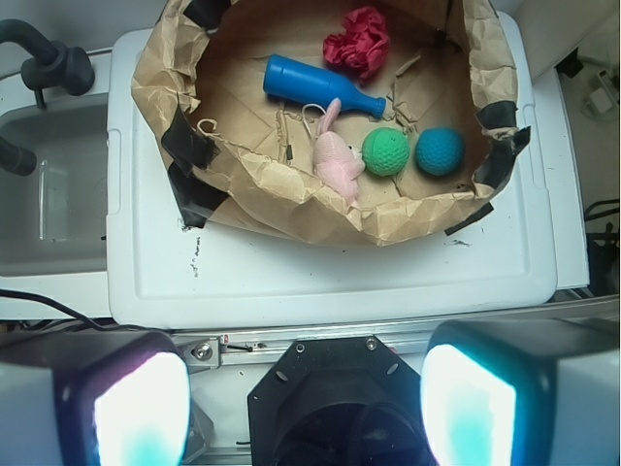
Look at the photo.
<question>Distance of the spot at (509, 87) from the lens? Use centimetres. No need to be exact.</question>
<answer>about 19 centimetres</answer>
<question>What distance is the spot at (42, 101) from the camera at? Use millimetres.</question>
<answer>about 347 millimetres</answer>
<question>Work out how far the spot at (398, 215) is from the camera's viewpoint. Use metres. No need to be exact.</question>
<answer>about 0.19 metres</answer>
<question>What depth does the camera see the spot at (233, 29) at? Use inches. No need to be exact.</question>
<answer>about 12 inches</answer>
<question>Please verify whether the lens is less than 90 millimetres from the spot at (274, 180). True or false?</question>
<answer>false</answer>
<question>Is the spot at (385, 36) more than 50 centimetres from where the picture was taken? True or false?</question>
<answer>false</answer>
